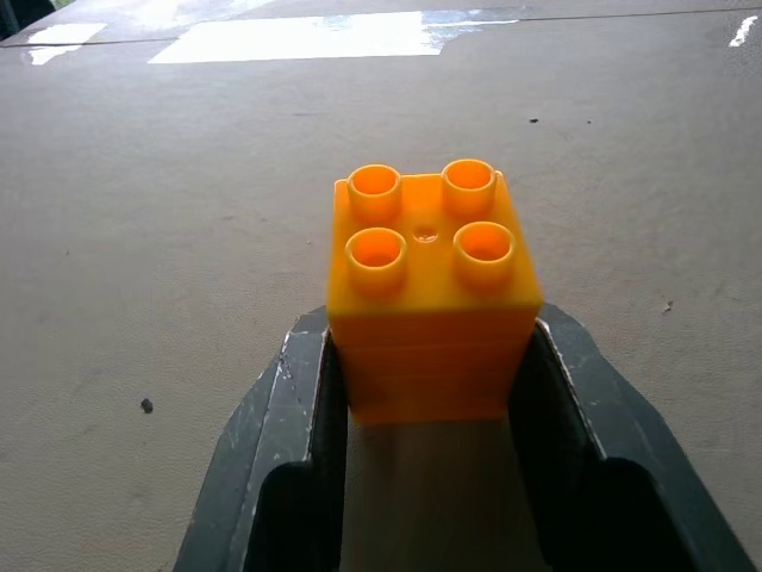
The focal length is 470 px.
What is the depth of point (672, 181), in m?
0.15
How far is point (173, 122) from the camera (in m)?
0.23
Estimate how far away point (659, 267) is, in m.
0.12
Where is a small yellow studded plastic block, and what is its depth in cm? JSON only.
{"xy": [435, 297], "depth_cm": 7.2}
